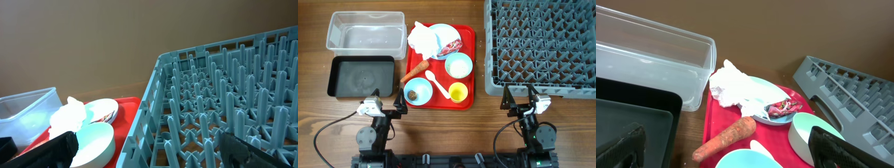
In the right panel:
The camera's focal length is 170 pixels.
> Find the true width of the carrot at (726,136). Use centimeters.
Just about 2.5 centimeters.
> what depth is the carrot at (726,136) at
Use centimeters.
It's about 27.4 centimeters away.
